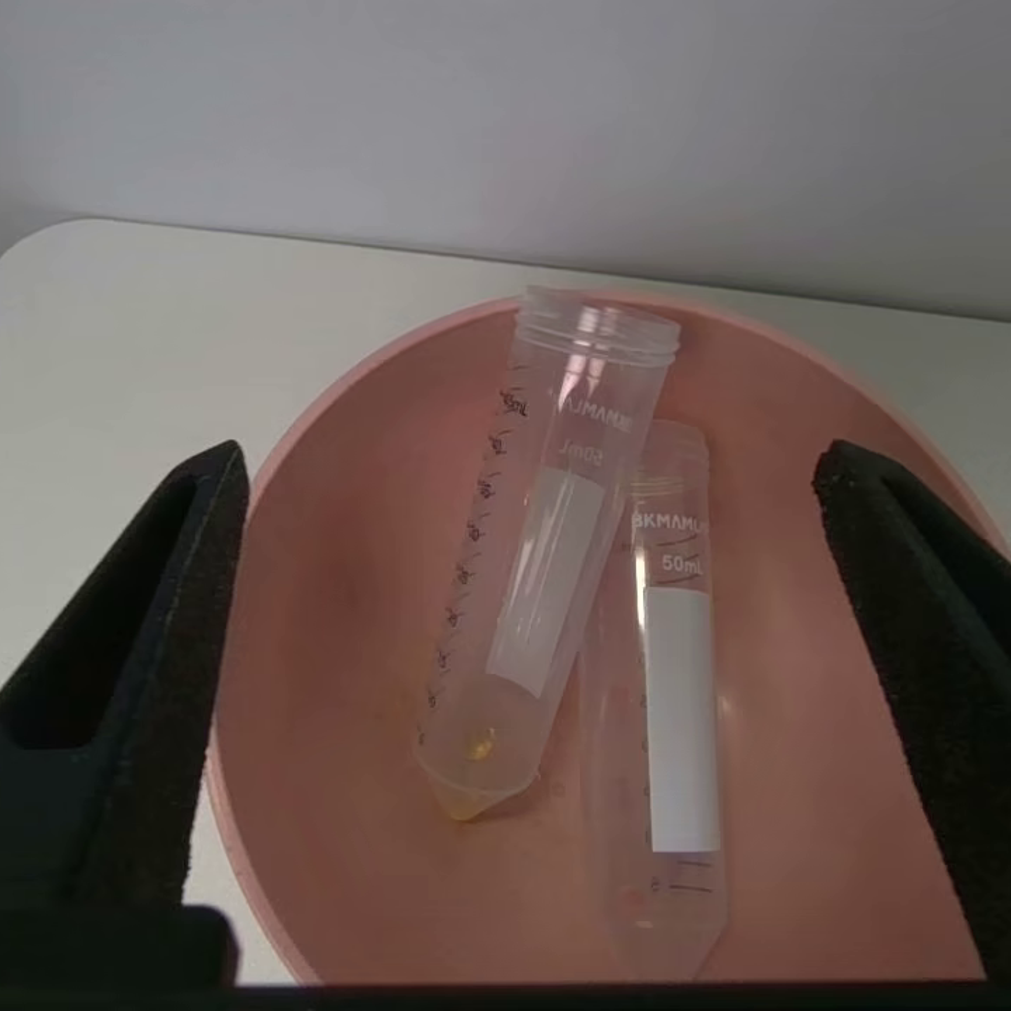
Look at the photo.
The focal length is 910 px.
Give the true size of the white label at (x=676, y=608) along its longest axis. A rough figure will do.

It measures roughly 51 mm.

Next, the distance between the pink bowl at (x=400, y=896) and the white label at (x=676, y=608). A rough figure will do.

~80 mm

